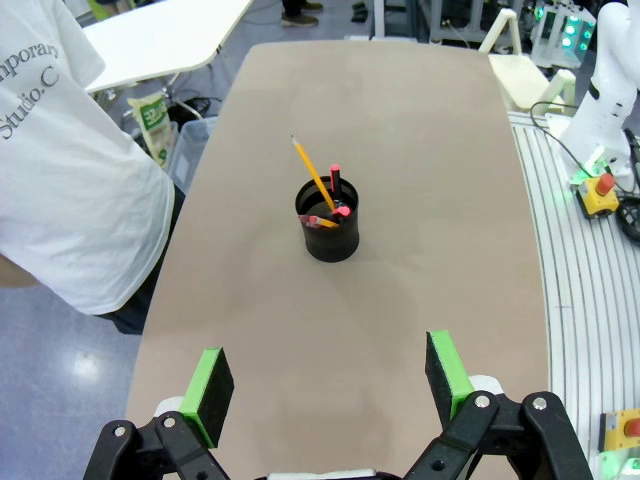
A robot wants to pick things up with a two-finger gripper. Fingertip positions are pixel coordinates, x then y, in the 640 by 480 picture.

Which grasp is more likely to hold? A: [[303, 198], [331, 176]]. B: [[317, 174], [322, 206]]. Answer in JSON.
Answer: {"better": "A", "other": "finger_hits_object"}

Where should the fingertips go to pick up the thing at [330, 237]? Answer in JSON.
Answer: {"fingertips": [[292, 221], [333, 186]]}

